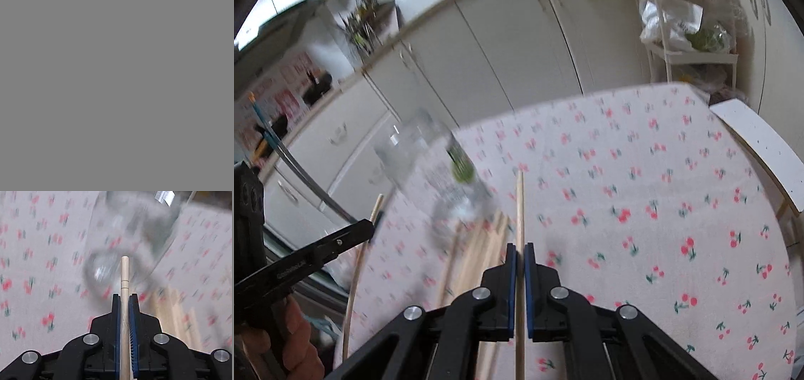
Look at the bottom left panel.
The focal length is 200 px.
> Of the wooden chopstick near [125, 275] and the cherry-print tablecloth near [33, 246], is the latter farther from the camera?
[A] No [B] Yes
B
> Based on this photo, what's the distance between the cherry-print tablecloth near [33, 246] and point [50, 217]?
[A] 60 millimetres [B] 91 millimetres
A
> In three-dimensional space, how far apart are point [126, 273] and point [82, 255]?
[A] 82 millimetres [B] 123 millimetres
B
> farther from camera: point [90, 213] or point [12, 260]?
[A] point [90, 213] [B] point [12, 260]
A
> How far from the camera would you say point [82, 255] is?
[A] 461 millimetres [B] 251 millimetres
B
